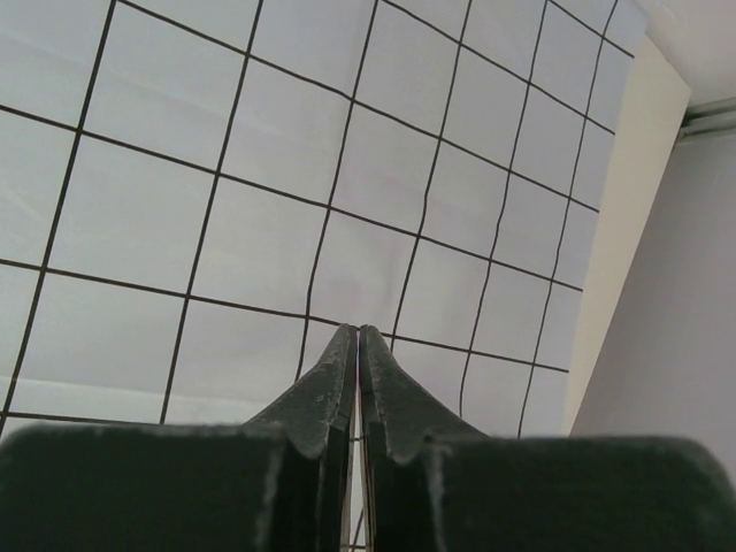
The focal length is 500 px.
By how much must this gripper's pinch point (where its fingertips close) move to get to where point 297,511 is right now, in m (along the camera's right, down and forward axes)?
(-0.002, 0.001, -0.111)

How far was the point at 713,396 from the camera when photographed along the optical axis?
1.552 ft

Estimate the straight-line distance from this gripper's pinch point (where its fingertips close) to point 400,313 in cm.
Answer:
25.2

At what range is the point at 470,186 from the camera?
424 mm

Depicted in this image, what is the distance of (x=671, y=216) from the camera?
57.8 centimetres

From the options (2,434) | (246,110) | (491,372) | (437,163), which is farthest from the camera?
(491,372)

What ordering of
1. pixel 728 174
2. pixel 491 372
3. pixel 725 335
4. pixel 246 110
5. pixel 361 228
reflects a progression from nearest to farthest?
1. pixel 246 110
2. pixel 361 228
3. pixel 491 372
4. pixel 725 335
5. pixel 728 174

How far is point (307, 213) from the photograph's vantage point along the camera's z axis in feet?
1.166

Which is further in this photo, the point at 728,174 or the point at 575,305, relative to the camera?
the point at 728,174

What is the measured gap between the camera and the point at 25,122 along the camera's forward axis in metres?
0.271

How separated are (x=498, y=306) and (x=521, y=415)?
11.2cm

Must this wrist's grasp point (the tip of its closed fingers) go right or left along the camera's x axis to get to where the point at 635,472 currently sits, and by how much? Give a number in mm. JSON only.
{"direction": "right", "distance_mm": 20}

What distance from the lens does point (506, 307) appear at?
454mm

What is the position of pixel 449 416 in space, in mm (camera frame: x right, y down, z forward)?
(13, 23, 80)

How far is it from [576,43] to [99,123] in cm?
42.3

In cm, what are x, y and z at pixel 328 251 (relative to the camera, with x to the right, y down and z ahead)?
(-2.9, -1.8, 36.5)

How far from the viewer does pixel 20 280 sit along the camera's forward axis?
0.275 m

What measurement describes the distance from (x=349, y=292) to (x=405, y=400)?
290 millimetres

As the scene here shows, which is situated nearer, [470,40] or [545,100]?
[470,40]

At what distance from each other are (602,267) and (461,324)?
188mm

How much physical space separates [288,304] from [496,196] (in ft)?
0.693

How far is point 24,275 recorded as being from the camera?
0.276 m

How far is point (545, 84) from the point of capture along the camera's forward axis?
0.457 meters

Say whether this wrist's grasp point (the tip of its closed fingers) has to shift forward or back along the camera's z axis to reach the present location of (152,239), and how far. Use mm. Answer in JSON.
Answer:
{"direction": "forward", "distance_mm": 157}

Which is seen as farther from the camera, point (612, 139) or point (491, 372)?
point (612, 139)

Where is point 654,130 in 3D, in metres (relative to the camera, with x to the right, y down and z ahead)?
(0.313, -0.159, 0.539)

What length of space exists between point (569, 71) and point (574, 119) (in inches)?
1.73
